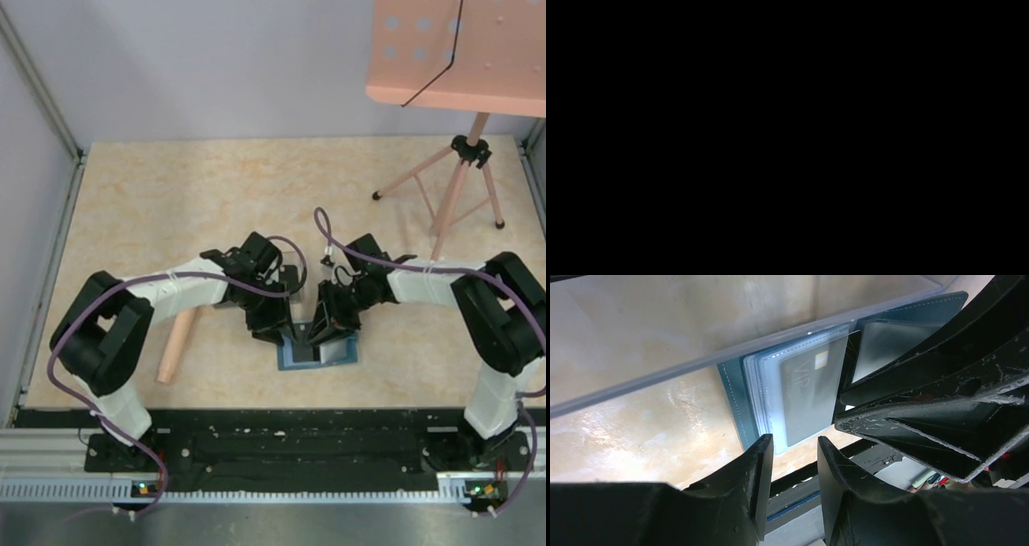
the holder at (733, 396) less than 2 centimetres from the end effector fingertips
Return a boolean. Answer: false
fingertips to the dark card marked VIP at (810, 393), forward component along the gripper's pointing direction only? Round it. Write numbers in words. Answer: three centimetres
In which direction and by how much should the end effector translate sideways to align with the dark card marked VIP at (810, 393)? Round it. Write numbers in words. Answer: right: one centimetre
